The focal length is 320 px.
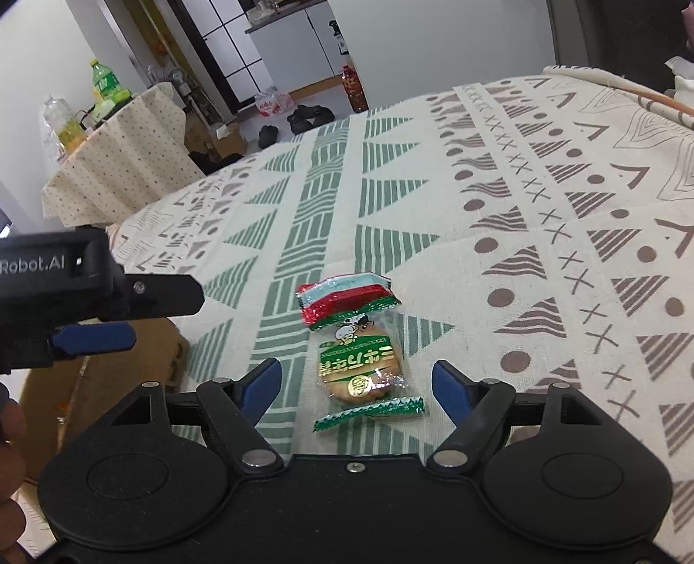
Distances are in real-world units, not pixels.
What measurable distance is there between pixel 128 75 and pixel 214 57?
62.79 inches

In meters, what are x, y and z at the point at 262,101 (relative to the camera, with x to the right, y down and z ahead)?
(-0.655, -1.381, 2.158)

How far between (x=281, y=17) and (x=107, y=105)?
6.107 ft

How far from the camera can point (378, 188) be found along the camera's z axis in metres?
0.317

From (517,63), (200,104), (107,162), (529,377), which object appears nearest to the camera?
(529,377)

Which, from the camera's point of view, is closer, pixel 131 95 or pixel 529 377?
pixel 529 377

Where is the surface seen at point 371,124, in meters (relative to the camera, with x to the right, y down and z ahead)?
(0.034, -0.226, 0.427)

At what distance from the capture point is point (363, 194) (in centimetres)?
31.8

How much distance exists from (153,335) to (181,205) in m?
0.401

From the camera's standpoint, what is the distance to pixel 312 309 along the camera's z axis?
0.710ft

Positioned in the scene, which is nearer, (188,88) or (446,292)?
(446,292)

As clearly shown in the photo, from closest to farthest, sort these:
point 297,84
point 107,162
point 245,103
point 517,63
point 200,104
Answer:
point 107,162
point 517,63
point 297,84
point 200,104
point 245,103

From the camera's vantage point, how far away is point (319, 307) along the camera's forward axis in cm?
21.4

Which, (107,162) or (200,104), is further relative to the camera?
(200,104)

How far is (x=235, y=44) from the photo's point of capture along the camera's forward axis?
2310 millimetres

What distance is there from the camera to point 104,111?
635 mm

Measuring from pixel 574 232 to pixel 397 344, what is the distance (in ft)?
0.506

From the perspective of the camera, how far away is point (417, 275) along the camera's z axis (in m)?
0.228

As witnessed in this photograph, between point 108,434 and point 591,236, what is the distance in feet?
0.896

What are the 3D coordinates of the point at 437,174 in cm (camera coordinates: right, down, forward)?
(8.6, -10.4, 29.4)

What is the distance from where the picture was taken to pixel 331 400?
18.6cm

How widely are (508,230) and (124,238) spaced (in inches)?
28.47

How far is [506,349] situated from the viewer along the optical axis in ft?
0.551
